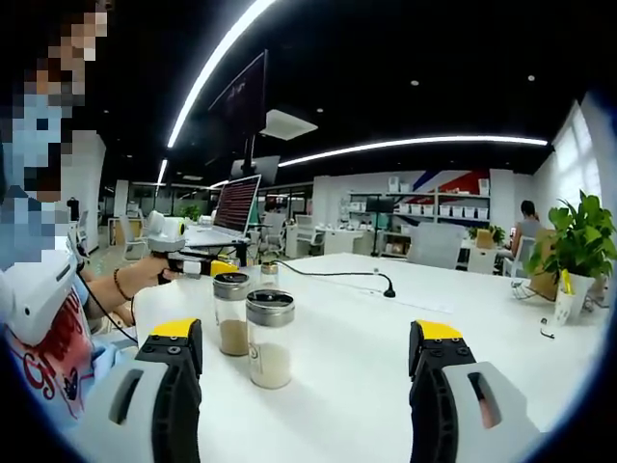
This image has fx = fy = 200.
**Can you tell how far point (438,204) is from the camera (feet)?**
13.8

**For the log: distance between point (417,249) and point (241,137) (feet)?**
5.0

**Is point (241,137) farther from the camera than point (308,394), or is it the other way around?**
point (241,137)

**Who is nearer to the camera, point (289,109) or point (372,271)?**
point (372,271)

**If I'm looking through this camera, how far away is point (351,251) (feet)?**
12.9

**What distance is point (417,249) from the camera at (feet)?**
4.9

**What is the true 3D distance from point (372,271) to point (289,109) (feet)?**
9.3

